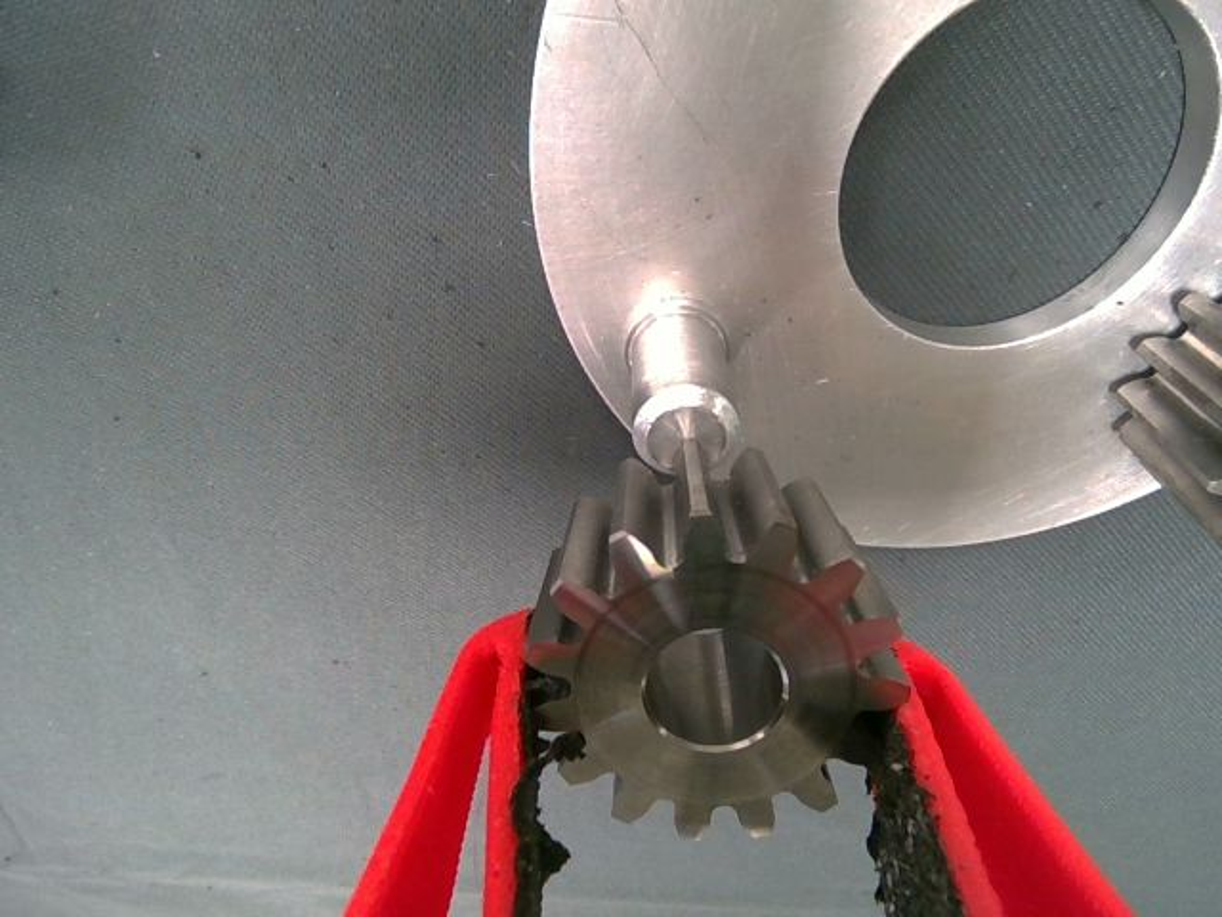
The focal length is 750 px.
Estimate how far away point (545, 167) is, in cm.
10.8
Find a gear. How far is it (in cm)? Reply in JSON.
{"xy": [715, 629], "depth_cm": 7.6}
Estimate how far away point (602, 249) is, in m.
0.110
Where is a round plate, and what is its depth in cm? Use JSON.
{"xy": [694, 123], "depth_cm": 10.1}
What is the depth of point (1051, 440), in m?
0.135
